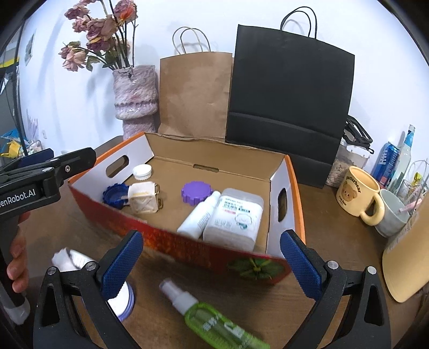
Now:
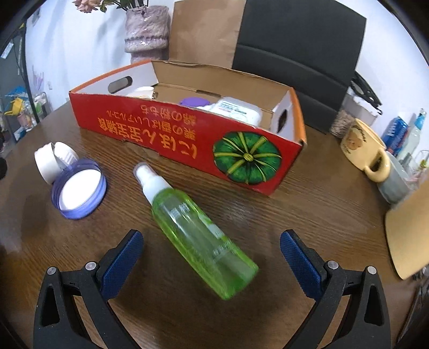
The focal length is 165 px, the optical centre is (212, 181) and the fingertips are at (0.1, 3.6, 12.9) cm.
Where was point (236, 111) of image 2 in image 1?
[240, 210]
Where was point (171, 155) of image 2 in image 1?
[186, 262]
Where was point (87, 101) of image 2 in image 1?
[89, 202]
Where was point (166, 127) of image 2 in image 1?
[181, 247]
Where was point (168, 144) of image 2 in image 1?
[183, 256]
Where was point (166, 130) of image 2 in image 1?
[181, 248]
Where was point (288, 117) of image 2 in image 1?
[288, 200]
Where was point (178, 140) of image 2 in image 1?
[193, 256]
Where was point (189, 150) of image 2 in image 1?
[204, 263]
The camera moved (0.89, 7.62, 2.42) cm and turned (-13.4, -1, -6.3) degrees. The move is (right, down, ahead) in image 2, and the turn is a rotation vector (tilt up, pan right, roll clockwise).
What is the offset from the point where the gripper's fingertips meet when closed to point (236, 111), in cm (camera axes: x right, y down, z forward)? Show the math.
Same point in image 1: (240, 210)
Lens distortion: too large to triangulate
Depth by eye ≈ 18.3 cm
Right of the camera ≈ 2.9 cm
Down from the camera ≈ -8.4 cm
Offset = (right, down, depth) − fingertips = (2.9, -8.4, 18.3) − (0.1, 3.6, 12.9) = (2.8, -12.0, 5.4) cm
Between the fingers? no
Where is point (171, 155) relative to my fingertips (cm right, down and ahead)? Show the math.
Same point in image 1: (186, 262)
Lens distortion: too large to triangulate
Depth by eye ≈ 17.1 cm
Right of the camera ≈ -4.4 cm
Down from the camera ≈ -2.9 cm
Offset = (right, down, depth) − fingertips = (-4.4, -2.9, 17.1) − (0.1, 3.6, 12.9) = (-4.5, -6.5, 4.2) cm
Between the fingers? no
